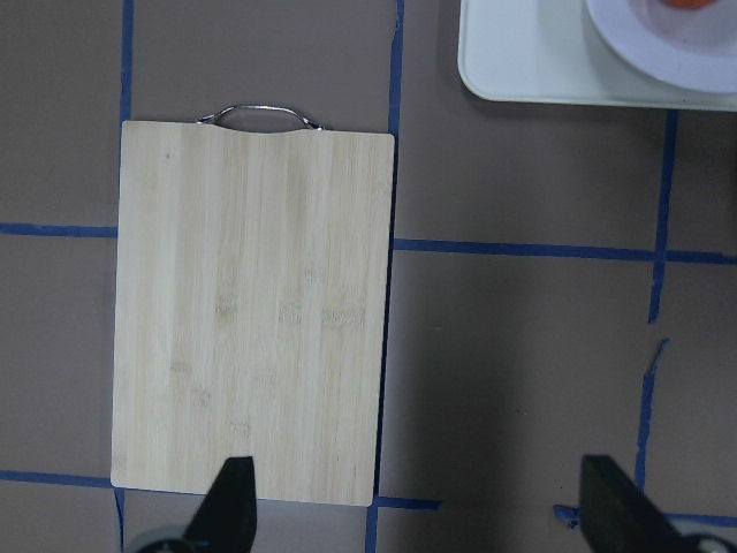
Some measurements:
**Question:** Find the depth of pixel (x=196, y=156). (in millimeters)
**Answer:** 453 millimeters

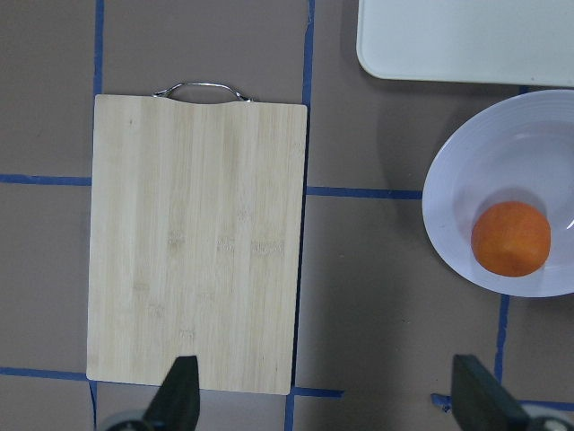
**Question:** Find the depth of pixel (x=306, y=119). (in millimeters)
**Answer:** 453 millimeters

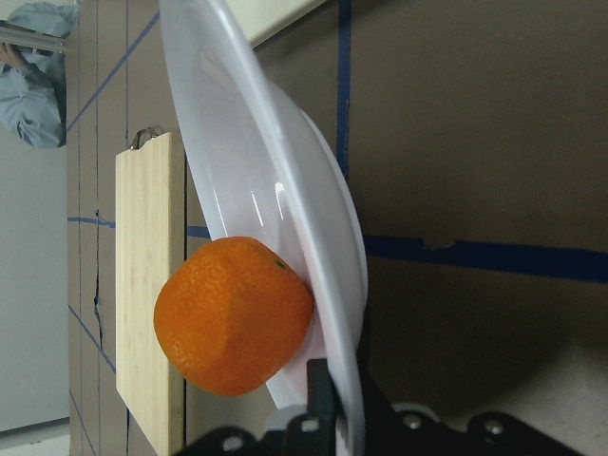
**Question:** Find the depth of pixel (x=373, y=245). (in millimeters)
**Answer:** 209 millimeters

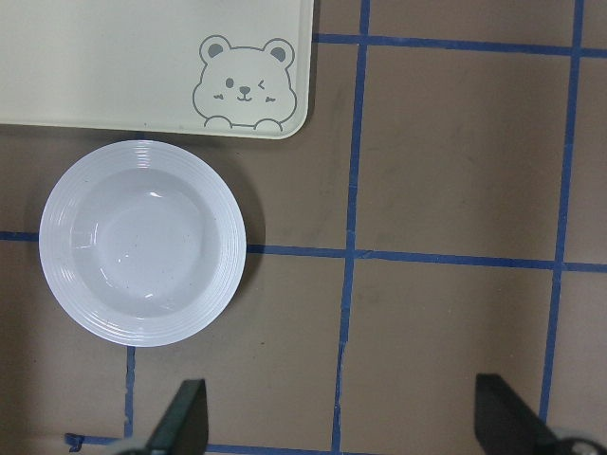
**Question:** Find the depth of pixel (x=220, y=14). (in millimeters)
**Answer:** 482 millimeters

